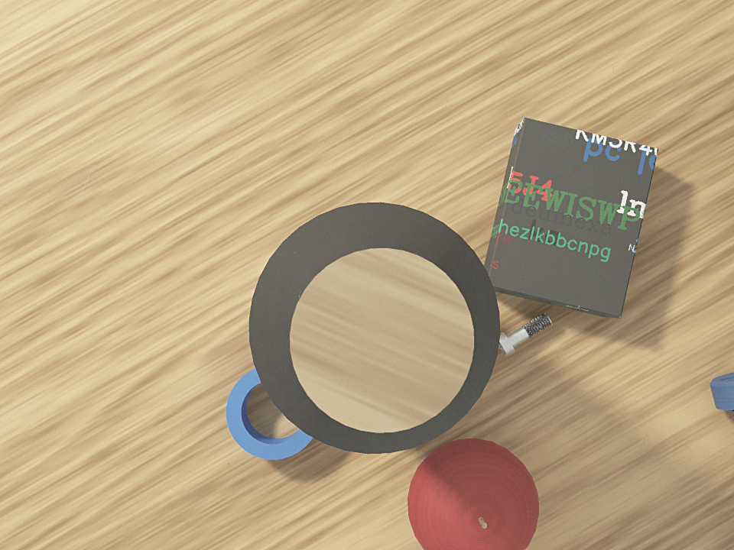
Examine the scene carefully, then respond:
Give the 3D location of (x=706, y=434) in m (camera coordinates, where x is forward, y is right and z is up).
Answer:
(0.432, 0.178, -0.083)

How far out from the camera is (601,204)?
411 millimetres

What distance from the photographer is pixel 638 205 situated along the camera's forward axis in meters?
0.41

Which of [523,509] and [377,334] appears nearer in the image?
[377,334]

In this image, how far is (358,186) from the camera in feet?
1.44

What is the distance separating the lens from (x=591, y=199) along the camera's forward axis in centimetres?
41.1

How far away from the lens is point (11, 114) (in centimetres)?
44.0

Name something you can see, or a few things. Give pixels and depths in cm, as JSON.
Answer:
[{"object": "bolt", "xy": [522, 334], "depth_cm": 42.5}, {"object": "box", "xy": [569, 218], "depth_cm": 41.1}]

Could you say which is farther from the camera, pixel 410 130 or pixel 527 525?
pixel 410 130

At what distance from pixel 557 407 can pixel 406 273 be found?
320mm

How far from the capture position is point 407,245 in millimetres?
217

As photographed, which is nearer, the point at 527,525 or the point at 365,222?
the point at 365,222

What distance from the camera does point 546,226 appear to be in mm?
410

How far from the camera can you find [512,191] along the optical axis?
411 millimetres

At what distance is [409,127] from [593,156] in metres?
0.10

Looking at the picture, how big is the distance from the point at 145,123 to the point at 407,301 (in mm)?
340

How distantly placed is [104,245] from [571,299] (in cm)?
24.3

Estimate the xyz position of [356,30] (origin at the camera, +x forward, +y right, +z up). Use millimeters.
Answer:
(442, -6, 131)
